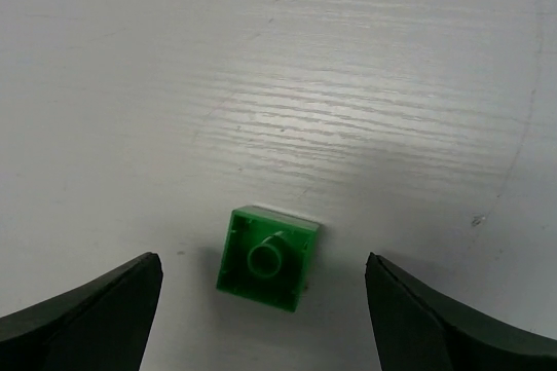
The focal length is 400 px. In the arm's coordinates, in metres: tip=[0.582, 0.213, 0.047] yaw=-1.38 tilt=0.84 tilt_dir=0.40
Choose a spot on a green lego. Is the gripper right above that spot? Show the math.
Green lego: pixel (267, 260)
Going straight down, the gripper lands at: (264, 263)
Error right in the image ≈ 0.001 m
Error up in the image ≈ 0.001 m
Image right, in the arm's axes = (cos(yaw), sin(yaw)) = (cos(-1.38), sin(-1.38)) = (0.190, -0.982)
Image up, in the arm's axes = (-sin(yaw), cos(yaw)) = (0.982, 0.190)
Move = error right · image right + error up · image up = 0.001 · (0.190, -0.982) + 0.001 · (0.982, 0.190) = (0.001, -0.001) m
Target = tip + move = (0.582, 0.213) + (0.001, -0.001) = (0.583, 0.212) m
Length of the move = √(0.001² + (-0.001)²) = 0.001 m
Lined up (within 0.02 m)? 0.001 < 0.02, so yes
